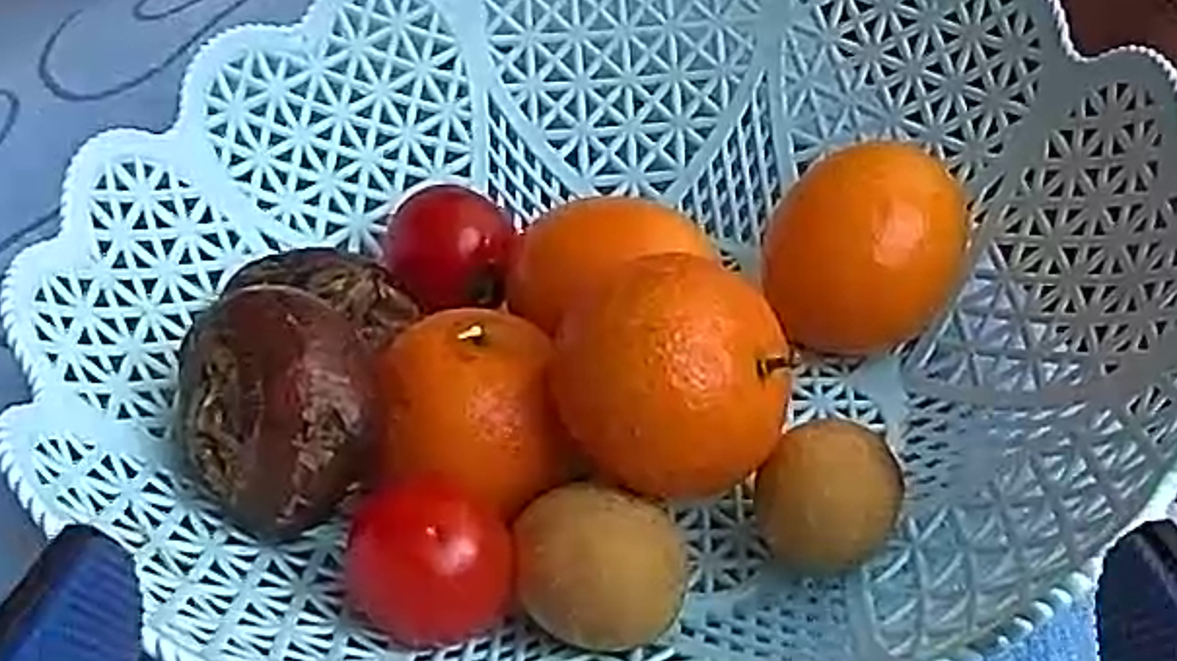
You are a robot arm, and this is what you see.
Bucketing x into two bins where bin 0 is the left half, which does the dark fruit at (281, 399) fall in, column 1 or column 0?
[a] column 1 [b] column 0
[b] column 0
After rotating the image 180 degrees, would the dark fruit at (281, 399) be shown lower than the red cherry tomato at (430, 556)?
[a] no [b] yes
[b] yes
